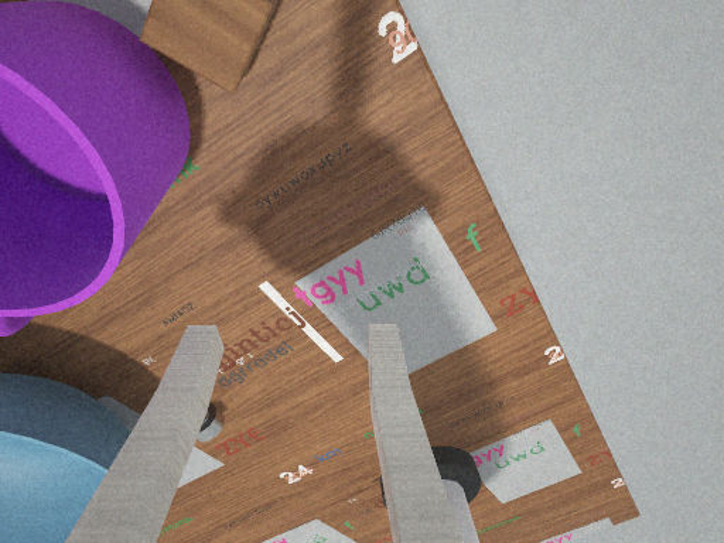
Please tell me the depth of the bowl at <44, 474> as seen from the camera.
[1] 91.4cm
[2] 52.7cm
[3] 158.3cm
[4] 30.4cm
4
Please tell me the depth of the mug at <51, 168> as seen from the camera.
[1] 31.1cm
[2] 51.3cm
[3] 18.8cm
3
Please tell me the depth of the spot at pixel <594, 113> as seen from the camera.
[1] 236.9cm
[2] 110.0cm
2
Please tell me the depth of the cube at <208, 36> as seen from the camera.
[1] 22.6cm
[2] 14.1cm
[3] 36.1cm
2
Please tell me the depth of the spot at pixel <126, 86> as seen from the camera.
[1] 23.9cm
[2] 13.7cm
2
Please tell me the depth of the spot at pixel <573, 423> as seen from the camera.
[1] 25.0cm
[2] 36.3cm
2
